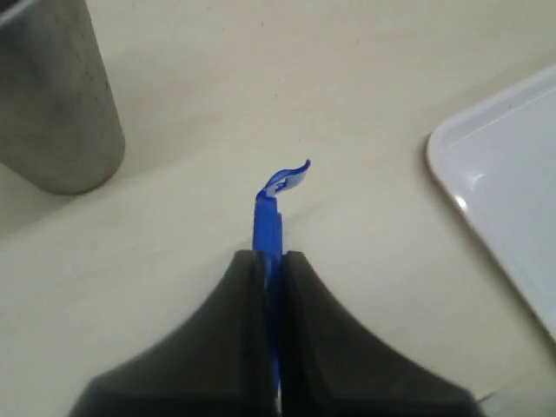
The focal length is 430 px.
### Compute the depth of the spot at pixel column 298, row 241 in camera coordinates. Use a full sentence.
The z-distance from the camera to the spot at pixel column 298, row 241 is 270 millimeters.

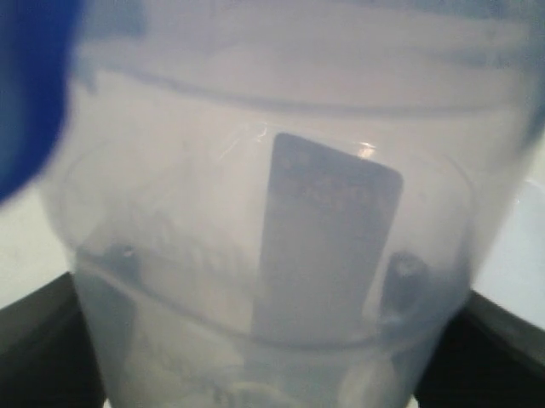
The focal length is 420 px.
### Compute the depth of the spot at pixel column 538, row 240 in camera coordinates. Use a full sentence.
The z-distance from the camera to the spot at pixel column 538, row 240 is 270 millimeters.

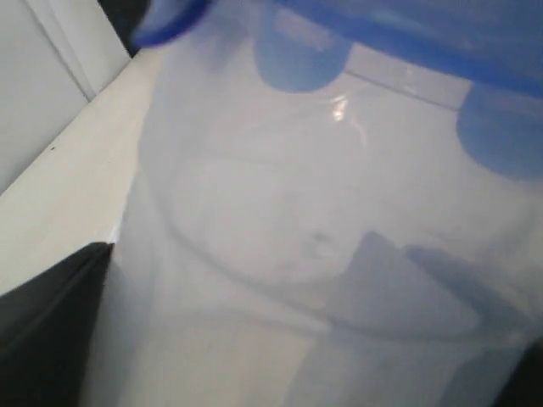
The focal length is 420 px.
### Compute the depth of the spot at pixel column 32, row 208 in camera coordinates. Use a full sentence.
The z-distance from the camera to the spot at pixel column 32, row 208 is 413 millimeters.

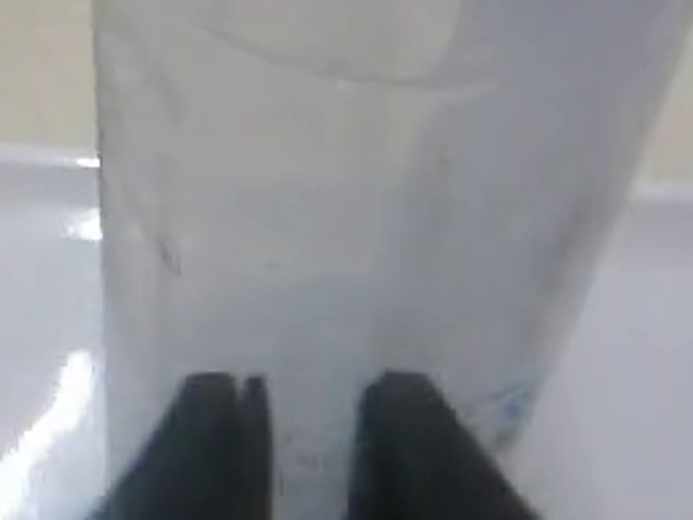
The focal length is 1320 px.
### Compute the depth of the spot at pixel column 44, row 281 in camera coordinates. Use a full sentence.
The z-distance from the camera to the spot at pixel column 44, row 281 is 270 millimeters.

